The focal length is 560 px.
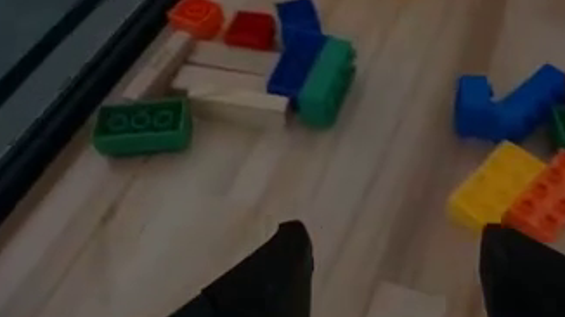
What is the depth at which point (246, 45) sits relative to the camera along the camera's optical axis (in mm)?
452

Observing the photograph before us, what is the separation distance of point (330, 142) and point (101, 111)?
0.165m

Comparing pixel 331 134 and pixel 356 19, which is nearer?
pixel 331 134

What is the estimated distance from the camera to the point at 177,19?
0.471 metres

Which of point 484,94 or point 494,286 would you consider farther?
point 484,94

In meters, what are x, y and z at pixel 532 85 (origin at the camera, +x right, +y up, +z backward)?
(0.174, 0.051, -0.371)

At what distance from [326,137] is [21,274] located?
0.217 meters

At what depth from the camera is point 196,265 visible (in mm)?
361

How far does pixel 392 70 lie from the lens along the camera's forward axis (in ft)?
1.441

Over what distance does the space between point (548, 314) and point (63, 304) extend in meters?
0.337

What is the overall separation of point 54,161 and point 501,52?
13.81 inches

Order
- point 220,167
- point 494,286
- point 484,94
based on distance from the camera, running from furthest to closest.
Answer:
point 220,167, point 484,94, point 494,286

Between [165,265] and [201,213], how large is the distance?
0.041 meters

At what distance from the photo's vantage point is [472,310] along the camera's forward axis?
31.9cm

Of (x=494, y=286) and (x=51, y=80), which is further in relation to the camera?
(x=51, y=80)

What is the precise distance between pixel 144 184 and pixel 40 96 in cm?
139.9

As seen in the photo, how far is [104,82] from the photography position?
453 millimetres

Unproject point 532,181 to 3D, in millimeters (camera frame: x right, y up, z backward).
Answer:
(160, -14, -341)

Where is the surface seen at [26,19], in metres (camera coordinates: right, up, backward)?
(-0.800, 0.439, -1.877)

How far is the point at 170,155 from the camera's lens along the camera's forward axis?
41.6cm

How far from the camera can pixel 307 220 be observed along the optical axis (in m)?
0.369

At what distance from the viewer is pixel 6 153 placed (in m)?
0.414

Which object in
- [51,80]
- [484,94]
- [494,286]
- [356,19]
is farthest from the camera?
[51,80]
